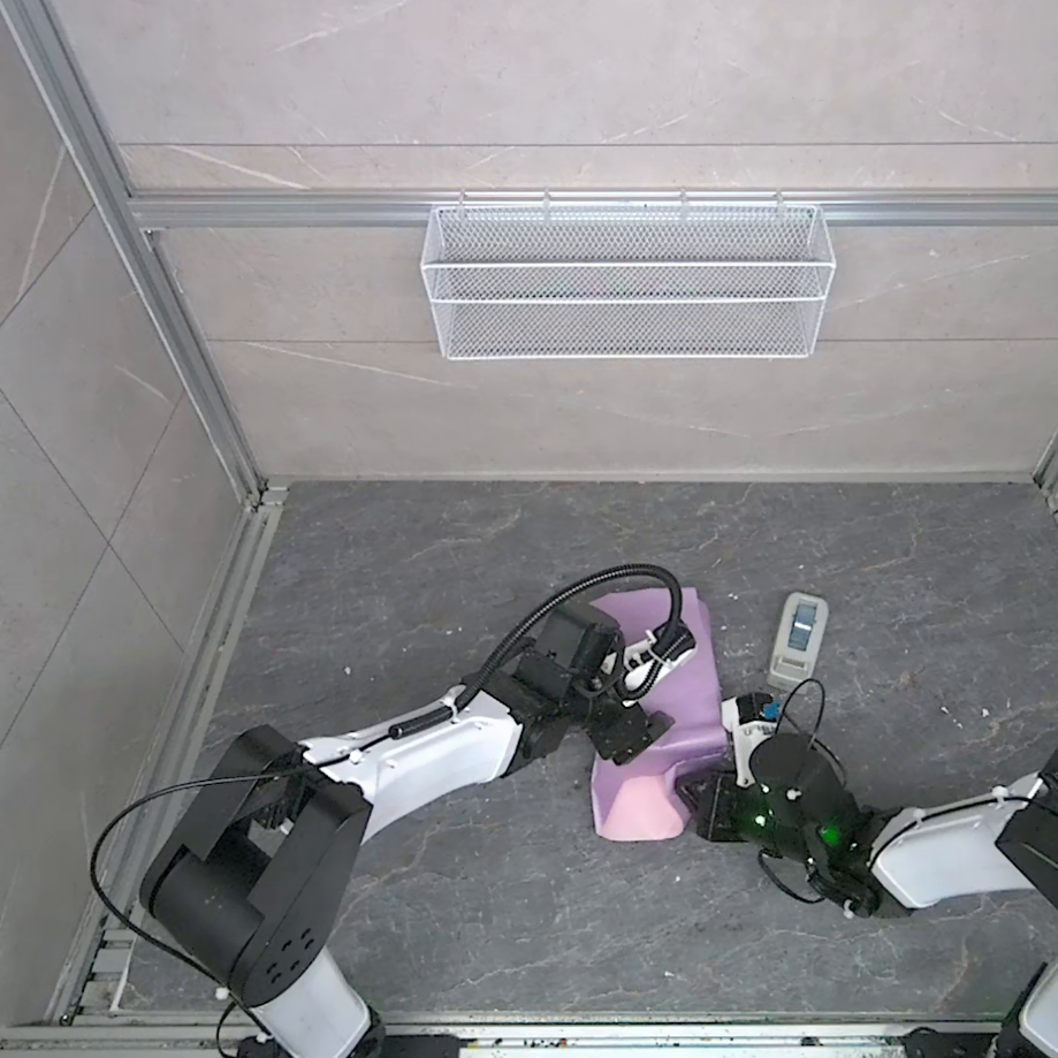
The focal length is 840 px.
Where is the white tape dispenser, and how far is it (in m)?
(798, 641), 1.009 m
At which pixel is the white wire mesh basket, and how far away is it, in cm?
(759, 289), 90.1 cm
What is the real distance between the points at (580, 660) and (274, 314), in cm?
65.4
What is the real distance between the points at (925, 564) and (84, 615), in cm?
101.5
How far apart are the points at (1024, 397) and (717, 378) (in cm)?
42.8
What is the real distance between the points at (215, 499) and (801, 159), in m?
0.89
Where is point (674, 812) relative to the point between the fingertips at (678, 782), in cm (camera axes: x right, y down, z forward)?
-0.6, 2.9, -1.0
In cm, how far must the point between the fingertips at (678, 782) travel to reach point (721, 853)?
8.5
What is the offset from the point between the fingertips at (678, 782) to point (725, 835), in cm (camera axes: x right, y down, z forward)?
3.8, 2.5, -9.6
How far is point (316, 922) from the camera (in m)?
0.48
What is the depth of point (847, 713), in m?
0.99
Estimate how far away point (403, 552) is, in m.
1.15
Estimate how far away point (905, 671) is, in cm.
102.7
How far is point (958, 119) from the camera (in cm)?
87.8
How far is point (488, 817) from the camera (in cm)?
90.9
